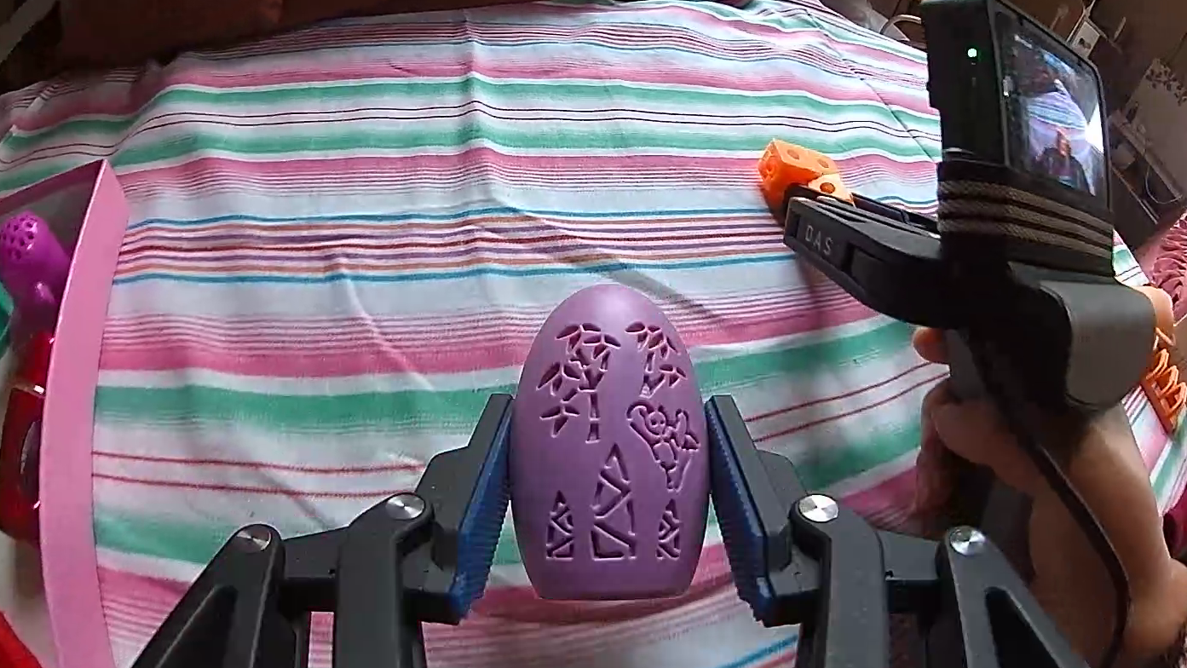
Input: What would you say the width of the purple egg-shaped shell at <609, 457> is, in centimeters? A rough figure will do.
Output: 4cm
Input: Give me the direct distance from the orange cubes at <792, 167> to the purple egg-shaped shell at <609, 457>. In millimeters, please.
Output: 197mm
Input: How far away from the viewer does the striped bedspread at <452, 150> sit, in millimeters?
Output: 232mm
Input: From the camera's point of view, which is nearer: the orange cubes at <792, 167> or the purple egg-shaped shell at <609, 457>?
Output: the purple egg-shaped shell
